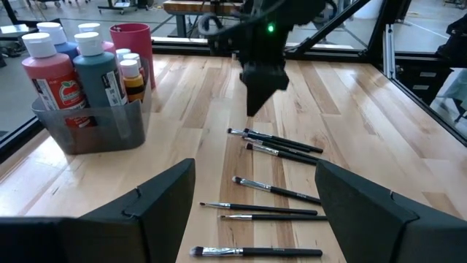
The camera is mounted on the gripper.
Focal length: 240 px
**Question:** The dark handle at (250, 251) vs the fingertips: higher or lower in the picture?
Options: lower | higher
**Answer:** lower

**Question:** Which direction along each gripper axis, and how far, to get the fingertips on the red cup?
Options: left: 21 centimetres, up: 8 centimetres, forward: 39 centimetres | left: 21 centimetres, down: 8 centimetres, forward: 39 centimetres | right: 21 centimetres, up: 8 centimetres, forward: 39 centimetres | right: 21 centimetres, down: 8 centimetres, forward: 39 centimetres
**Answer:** left: 21 centimetres, up: 8 centimetres, forward: 39 centimetres

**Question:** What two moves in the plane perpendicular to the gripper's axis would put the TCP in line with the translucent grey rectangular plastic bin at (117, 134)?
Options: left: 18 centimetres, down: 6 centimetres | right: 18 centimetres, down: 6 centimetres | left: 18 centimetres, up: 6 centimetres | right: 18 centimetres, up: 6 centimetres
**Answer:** left: 18 centimetres, down: 6 centimetres

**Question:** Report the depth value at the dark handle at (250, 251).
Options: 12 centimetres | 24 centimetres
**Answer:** 24 centimetres

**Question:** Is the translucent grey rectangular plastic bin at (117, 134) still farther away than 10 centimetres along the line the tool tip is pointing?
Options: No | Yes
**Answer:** Yes

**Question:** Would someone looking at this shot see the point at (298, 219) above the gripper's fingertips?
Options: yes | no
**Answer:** no

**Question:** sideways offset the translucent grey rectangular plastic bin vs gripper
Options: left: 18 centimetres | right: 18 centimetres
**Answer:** left: 18 centimetres

